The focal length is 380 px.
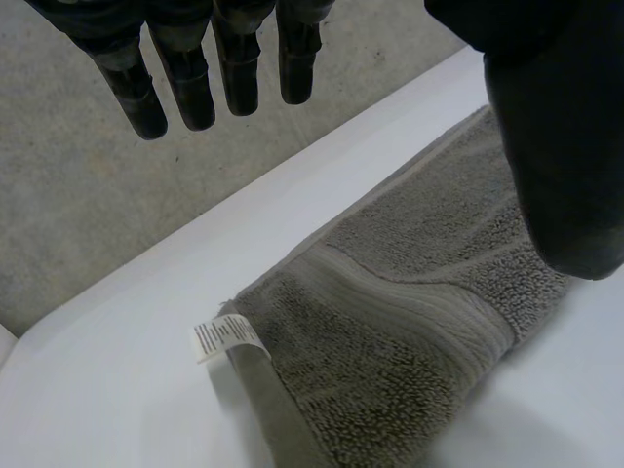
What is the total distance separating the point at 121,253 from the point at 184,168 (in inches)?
6.89

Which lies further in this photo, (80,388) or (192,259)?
(192,259)

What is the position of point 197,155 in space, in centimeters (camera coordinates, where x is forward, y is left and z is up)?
(64.0, 19.3, 13.7)

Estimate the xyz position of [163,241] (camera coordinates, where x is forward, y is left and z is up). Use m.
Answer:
(0.640, 0.251, -0.007)

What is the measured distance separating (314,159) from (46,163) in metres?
0.403

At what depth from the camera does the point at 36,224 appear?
1.878ft

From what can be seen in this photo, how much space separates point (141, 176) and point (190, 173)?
7.6 cm

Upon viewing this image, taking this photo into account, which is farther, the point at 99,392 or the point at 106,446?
the point at 99,392

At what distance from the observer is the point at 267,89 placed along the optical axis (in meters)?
0.659

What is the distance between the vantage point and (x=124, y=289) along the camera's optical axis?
0.522 m

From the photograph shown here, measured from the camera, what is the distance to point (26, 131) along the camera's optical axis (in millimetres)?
539

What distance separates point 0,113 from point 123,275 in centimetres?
27.5

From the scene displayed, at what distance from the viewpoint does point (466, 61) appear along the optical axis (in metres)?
0.713

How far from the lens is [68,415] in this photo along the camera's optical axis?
33.6 centimetres

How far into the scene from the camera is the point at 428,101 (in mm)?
632

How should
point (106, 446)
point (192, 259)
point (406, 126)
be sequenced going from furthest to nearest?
point (406, 126), point (192, 259), point (106, 446)

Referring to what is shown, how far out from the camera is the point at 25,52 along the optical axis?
20.38 inches
